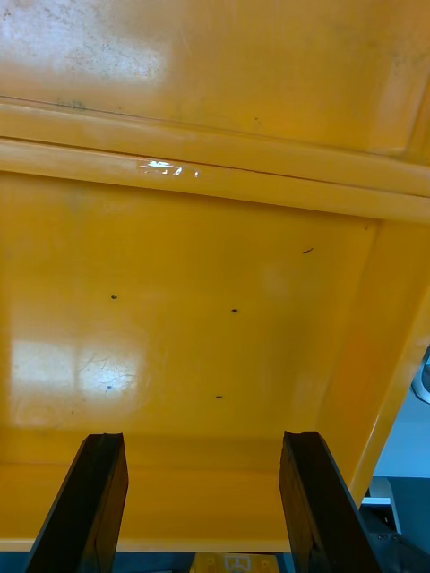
<question>Let me know whether point column 408, row 210 is farther from the camera than 400 millimeters. (Y/N)</question>
<answer>N</answer>
<question>what depth is point column 371, row 230 at
(in mm)</question>
<answer>266 millimeters</answer>
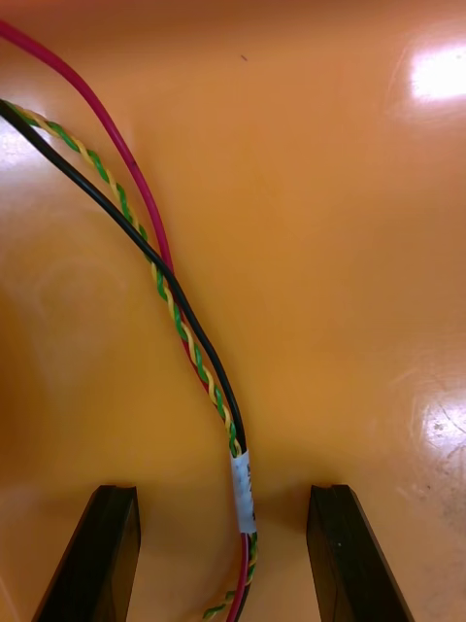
<question>Let me know whether point column 321, row 207 is farther from the camera than 150 millimeters. (Y/N)</question>
<answer>N</answer>
<question>what depth is point column 262, row 436 at
(in mm)</question>
<answer>96 millimeters</answer>
